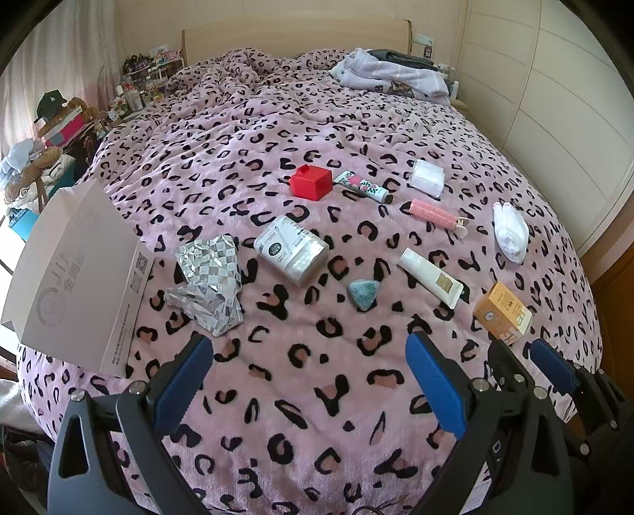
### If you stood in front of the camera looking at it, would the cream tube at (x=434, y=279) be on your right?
no

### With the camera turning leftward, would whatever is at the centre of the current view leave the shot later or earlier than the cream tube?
later

